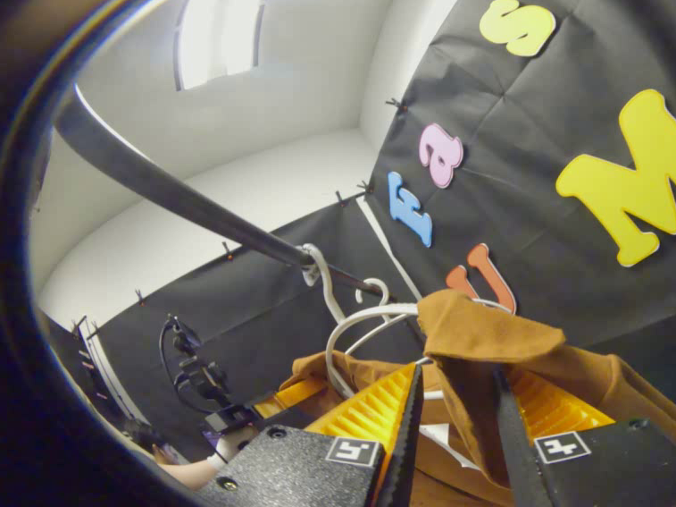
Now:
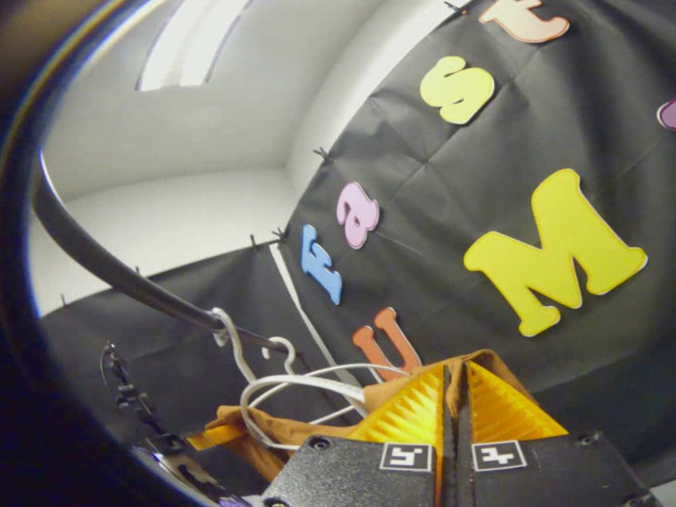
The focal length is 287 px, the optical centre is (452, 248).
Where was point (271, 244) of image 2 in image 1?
[358, 197]
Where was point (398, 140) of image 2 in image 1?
[470, 79]
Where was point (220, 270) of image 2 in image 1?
[311, 227]
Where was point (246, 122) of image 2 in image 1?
[306, 91]
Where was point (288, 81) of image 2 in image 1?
[340, 46]
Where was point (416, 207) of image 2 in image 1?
[500, 138]
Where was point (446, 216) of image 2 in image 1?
[532, 144]
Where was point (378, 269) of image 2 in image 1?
[467, 206]
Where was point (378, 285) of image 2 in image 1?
[468, 223]
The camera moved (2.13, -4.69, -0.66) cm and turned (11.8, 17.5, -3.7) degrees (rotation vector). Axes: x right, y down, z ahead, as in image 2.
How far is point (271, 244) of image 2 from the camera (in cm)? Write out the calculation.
In image 1: (358, 197)
Lens distortion: too large to triangulate
Estimated depth ≈ 128.3 cm
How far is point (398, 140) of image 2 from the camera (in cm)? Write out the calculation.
In image 1: (470, 79)
Lens distortion: too large to triangulate
Estimated depth ≈ 84.3 cm
